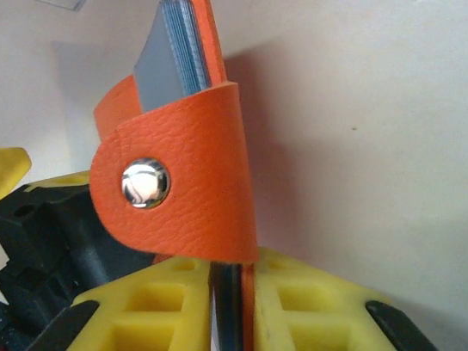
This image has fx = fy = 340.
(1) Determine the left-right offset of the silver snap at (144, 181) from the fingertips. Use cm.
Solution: 1.6 centimetres to the left
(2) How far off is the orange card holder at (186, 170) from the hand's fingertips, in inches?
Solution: Roughly 1.7 inches
